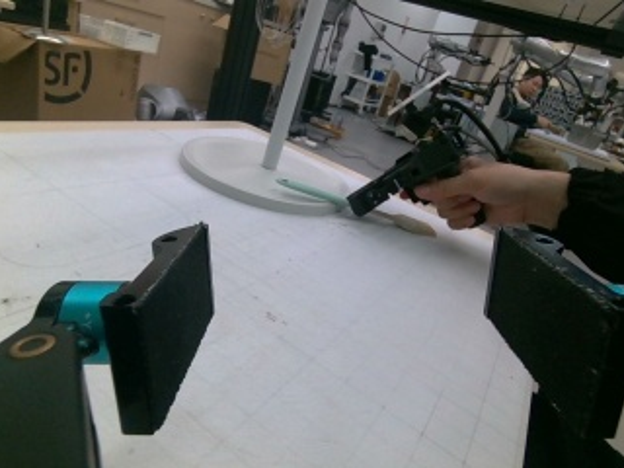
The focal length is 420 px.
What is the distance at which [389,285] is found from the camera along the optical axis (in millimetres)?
376

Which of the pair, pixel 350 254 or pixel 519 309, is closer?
pixel 519 309

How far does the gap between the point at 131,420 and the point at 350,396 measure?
0.183 meters

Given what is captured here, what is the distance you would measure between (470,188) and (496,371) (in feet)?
0.683

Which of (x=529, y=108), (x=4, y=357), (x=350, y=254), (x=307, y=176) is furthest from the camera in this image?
(x=529, y=108)

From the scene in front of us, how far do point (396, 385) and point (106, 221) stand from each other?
24.4cm

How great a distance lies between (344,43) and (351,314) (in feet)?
14.728

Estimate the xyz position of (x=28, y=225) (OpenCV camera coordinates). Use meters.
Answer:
(-0.196, -0.006, 0.290)

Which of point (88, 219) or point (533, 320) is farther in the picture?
point (88, 219)

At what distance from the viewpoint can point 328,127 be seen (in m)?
3.855

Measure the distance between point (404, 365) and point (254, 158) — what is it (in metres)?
0.358

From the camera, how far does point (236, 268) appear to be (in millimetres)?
325

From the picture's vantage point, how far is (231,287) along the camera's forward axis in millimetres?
298

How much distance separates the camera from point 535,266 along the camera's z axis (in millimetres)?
87

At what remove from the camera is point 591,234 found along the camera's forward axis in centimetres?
41.5

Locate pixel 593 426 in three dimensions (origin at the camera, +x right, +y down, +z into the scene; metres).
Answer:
(0.048, 0.033, 0.072)

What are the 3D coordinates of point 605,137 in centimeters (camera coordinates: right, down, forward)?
(223.1, -73.5, 320.5)

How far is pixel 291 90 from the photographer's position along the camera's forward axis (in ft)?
1.607

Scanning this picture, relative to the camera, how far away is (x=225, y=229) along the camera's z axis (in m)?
0.377

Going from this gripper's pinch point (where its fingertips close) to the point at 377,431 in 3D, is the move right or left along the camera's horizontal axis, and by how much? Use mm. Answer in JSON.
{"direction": "right", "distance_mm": 25}

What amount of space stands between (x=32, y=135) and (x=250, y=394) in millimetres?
379

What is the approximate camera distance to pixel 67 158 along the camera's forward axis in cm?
40.5

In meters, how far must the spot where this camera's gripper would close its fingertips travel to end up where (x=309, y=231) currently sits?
0.318

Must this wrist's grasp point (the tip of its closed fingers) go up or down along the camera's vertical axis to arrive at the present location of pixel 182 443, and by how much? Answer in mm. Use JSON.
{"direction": "down", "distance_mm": 83}

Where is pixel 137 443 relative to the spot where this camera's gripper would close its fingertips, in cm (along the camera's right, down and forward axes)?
(-8.2, 8.0, 6.1)

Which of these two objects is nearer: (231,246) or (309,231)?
(231,246)

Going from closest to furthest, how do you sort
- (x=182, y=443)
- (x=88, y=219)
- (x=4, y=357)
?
(x=4, y=357), (x=182, y=443), (x=88, y=219)
